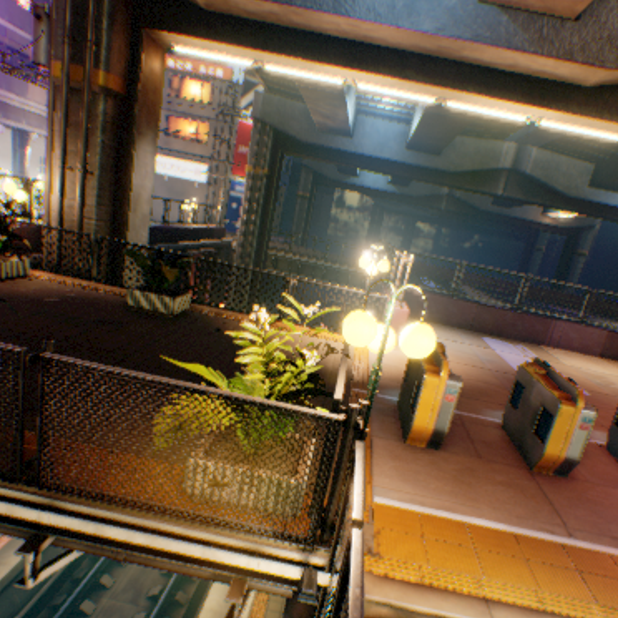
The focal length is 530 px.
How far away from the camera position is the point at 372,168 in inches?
1408

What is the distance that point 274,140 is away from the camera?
117 ft

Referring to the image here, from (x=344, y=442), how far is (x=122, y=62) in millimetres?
13219

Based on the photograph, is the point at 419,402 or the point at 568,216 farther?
the point at 568,216

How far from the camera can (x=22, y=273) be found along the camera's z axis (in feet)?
41.2

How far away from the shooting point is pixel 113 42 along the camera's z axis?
13921 millimetres

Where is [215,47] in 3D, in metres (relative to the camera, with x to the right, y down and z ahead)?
(-2.36, -6.45, 14.77)

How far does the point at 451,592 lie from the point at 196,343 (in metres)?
7.10

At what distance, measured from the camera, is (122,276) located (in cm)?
1549

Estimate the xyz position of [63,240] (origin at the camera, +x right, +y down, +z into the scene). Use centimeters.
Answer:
(-619, -161, 1405)

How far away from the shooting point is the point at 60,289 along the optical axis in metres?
12.4

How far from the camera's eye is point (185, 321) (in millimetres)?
11654

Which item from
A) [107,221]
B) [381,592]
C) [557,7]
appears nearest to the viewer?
[381,592]

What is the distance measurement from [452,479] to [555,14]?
1079cm

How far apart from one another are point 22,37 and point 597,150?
1240 inches

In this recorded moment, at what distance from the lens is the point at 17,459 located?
4319 mm

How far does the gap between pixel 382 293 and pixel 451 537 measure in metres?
13.2

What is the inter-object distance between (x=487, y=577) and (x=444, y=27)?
38.5ft

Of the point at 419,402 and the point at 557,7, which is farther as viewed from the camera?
the point at 557,7

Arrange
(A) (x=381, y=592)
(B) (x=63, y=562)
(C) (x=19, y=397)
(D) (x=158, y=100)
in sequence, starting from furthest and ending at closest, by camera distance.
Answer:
(D) (x=158, y=100), (B) (x=63, y=562), (C) (x=19, y=397), (A) (x=381, y=592)

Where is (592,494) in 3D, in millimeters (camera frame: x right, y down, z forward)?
(3650, 2403, 6467)

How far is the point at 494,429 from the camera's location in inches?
327

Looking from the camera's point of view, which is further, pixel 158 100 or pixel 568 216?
pixel 568 216
